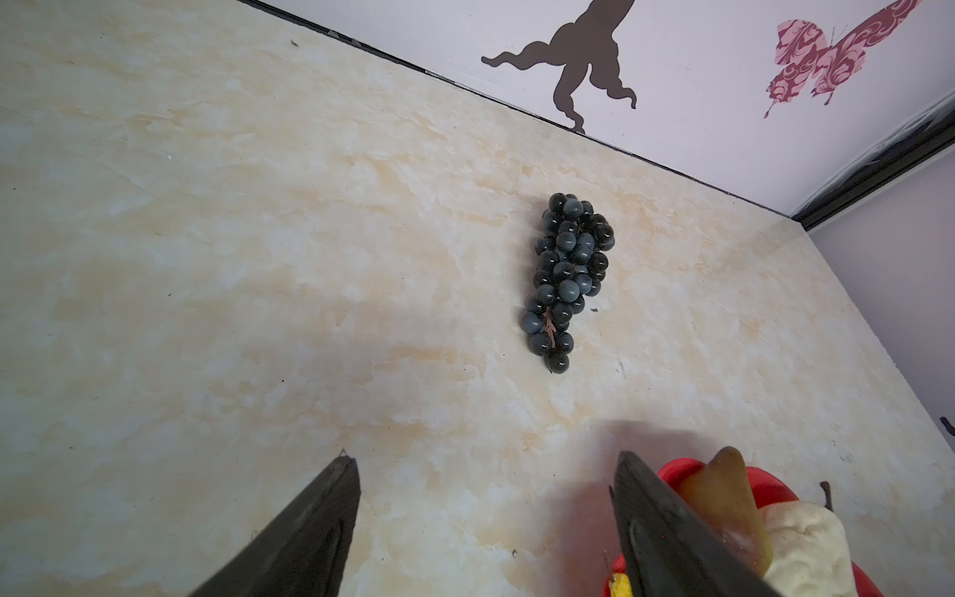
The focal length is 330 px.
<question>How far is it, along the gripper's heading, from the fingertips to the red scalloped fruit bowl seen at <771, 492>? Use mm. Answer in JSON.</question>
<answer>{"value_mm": 93}</answer>
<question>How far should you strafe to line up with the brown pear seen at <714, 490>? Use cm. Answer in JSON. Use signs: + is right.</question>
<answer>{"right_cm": 14.5}</answer>
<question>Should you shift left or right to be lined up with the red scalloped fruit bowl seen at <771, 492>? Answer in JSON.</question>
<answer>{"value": "right"}</answer>
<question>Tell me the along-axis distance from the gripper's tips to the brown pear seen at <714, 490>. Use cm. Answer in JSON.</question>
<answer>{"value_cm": 6.9}</answer>
